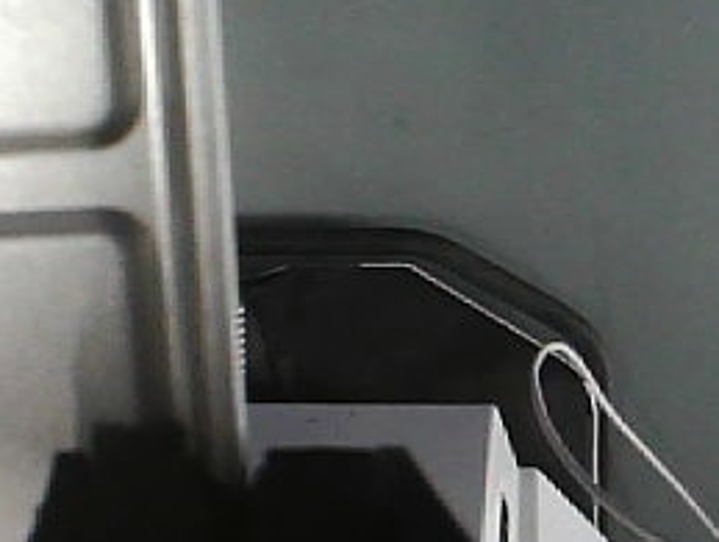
[INFO] the surface at x=584, y=126 distance to camera: 95.7 centimetres
[INFO] camera depth of the surface at x=306, y=15: 94.1 centimetres
[INFO] nearest to cam (the surface at x=412, y=15|the surface at x=40, y=93): the surface at x=40, y=93
[INFO] the surface at x=623, y=354 depth (from camera): 99.1 centimetres
[INFO] the surface at x=606, y=126 depth estimate: 95.6 centimetres
[INFO] measured depth of the surface at x=717, y=9: 94.6 centimetres
